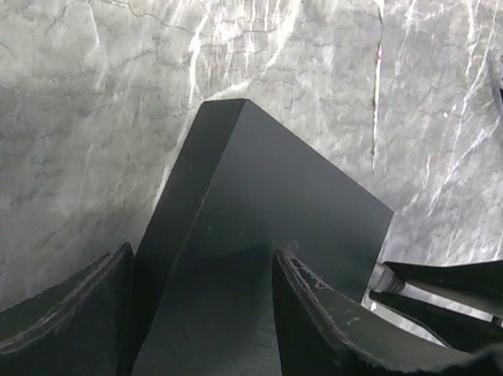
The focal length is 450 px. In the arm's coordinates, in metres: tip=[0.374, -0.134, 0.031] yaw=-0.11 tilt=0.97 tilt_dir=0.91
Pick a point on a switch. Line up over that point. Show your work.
Switch: pixel (249, 202)
Spot straight below the gripper: (200, 258)
Error right in the picture ≈ 0.015 m
Error up in the picture ≈ 0.019 m
Picture right, in the arm's axes = (cos(yaw), sin(yaw)) = (cos(-0.11), sin(-0.11)) = (0.994, -0.110)
Picture up, in the arm's axes = (-sin(yaw), cos(yaw)) = (0.110, 0.994)
Move = error right × picture right + error up × picture up = 0.015 × (0.994, -0.110) + 0.019 × (0.110, 0.994) = (0.017, 0.017) m
New position = tip + move = (0.374, -0.134) + (0.017, 0.017) = (0.391, -0.117) m
Distance to move = √(0.017² + 0.017²) = 0.024 m
Lined up before the move (within 0.02 m)? 0.024 ≥ 0.02, so no
